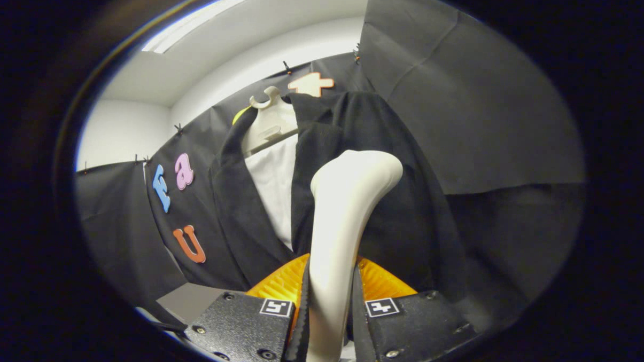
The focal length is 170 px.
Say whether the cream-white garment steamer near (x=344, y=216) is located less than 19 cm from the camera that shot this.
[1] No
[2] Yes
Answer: 2
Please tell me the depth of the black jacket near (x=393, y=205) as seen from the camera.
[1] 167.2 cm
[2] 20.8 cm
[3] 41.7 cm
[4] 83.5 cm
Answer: 2
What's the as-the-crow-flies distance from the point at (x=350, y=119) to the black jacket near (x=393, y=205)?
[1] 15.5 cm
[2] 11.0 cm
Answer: 1
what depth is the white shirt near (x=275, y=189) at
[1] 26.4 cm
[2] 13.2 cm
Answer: 1
